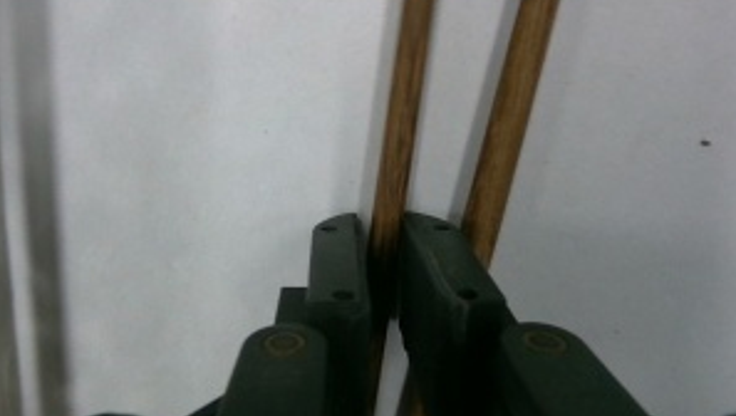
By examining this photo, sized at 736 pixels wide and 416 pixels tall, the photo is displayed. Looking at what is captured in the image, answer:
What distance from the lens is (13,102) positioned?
0.10 metres

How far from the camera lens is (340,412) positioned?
72 mm

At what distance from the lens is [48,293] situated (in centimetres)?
11.1

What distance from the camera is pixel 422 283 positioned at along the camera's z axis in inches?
3.20

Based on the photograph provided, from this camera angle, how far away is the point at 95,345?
0.371 ft

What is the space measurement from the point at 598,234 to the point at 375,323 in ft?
0.16

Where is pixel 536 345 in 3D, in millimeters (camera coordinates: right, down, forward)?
(21, 17, 67)

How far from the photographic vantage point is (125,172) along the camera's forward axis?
107 millimetres

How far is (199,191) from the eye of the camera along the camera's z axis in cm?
10.8

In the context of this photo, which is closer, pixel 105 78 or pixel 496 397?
pixel 496 397

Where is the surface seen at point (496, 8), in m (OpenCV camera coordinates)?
(0.024, -0.037, 0.101)

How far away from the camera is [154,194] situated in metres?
0.11

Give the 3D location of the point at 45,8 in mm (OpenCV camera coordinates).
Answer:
(-63, -39, 102)

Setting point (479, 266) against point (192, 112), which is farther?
point (192, 112)

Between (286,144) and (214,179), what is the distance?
1.6 cm

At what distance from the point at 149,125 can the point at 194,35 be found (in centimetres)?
2.0

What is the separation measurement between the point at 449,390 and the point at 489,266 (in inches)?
1.55

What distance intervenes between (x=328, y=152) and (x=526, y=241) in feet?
0.14

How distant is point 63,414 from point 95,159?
0.193 feet

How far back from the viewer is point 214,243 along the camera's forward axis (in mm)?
109
